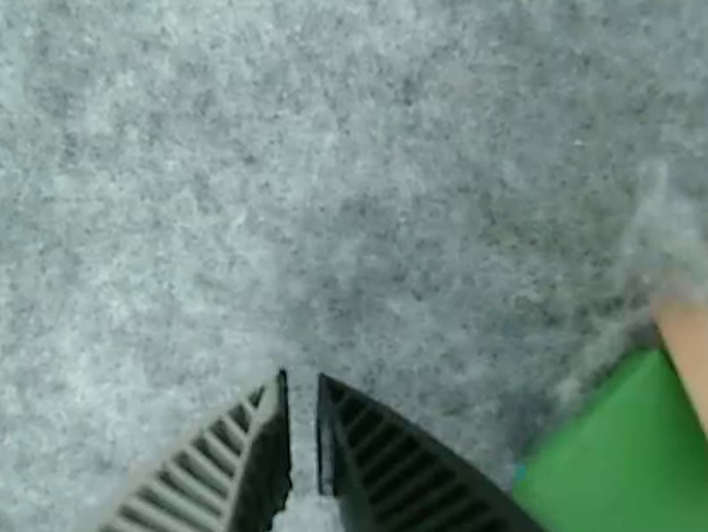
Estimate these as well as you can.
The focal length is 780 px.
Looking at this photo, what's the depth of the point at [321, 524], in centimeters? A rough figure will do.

I'd say 13 cm.

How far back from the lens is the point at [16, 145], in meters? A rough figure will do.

Looks like 0.13 m.

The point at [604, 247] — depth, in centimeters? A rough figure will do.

It's roughly 13 cm from the lens.

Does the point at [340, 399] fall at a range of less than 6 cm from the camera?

No

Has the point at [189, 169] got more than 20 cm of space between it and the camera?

No

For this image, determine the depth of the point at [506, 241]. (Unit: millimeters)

129 mm, roughly.

